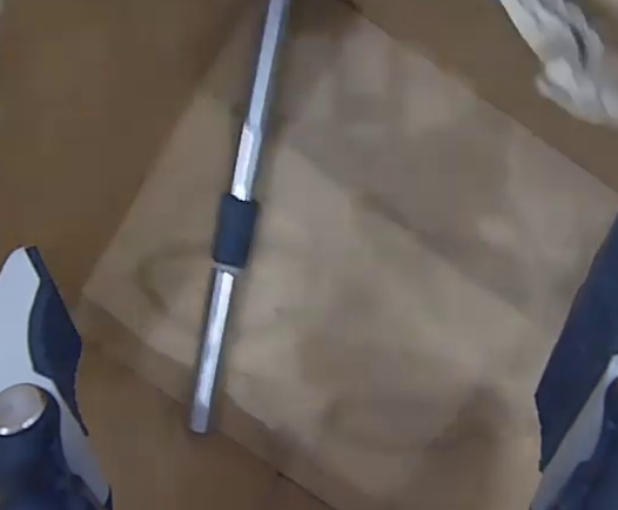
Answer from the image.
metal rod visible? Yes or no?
Yes.

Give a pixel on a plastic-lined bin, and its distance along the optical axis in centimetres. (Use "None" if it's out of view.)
None

